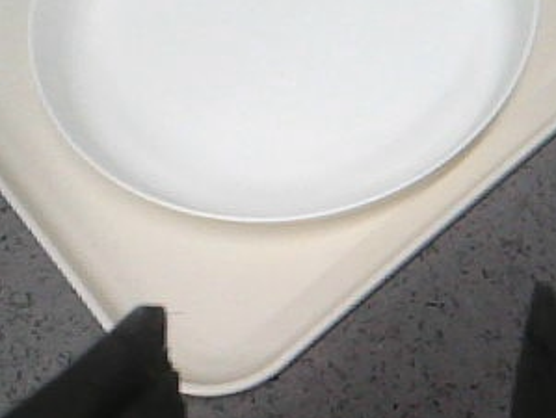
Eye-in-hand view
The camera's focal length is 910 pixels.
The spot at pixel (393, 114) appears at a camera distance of 12.5 inches.
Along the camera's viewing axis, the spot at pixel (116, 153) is 12.8 inches out.
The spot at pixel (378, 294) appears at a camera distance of 11.6 inches.
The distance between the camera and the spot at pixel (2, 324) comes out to 12.3 inches.
